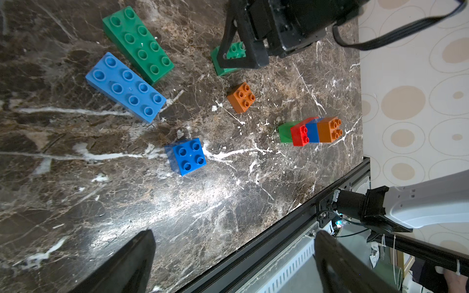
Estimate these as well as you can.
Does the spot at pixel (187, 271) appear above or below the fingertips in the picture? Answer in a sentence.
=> In the picture, the spot at pixel (187, 271) is below the fingertips.
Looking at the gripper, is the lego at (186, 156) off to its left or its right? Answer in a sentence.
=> I'd say left.
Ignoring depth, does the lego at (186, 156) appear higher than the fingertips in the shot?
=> Yes.
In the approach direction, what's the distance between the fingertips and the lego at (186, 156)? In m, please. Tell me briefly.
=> About 0.095 metres.
